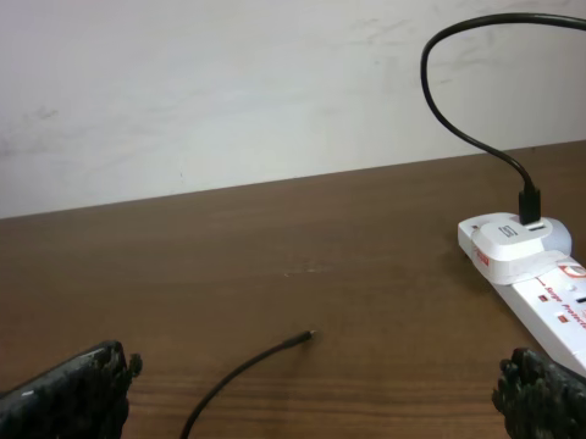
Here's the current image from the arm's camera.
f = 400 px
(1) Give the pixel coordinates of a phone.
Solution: I don't see any phone in this image.
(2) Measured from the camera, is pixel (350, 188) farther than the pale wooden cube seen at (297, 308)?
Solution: There isn't a pale wooden cube in this view.
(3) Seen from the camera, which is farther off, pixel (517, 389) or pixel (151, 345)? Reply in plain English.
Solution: Between pixel (517, 389) and pixel (151, 345), the object deeper in the scene is pixel (151, 345).
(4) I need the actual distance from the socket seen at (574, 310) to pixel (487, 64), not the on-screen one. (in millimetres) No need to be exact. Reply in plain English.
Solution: The Euclidean distance from the socket seen at (574, 310) to pixel (487, 64) measures 373 mm.
